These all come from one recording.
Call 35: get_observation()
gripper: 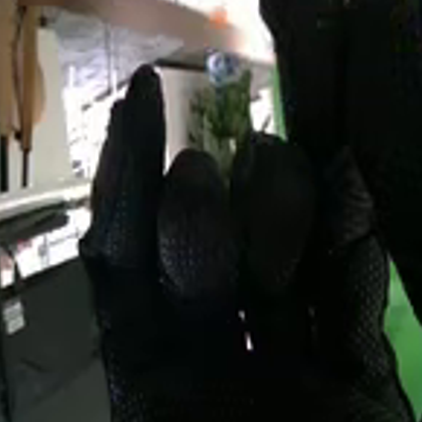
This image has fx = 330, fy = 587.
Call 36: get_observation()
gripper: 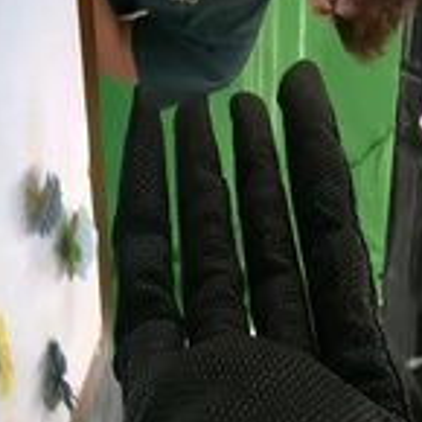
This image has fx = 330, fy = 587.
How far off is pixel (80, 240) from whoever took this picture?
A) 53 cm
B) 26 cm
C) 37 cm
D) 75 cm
C)
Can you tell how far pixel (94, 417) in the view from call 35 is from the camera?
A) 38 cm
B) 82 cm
B)
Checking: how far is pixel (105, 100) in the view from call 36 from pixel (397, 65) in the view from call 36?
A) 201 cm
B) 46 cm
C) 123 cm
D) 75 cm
C)
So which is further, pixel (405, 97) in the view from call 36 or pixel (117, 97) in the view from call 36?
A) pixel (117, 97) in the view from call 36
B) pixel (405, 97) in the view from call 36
B)
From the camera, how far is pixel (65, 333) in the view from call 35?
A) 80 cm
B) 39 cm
A)
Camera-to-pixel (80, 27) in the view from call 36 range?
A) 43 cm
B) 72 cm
A)
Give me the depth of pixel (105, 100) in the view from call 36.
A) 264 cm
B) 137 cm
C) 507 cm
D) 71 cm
B)
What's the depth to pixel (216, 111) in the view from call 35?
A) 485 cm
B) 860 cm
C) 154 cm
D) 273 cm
D)
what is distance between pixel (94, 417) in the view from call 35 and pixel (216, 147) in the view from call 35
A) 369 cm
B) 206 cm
B)
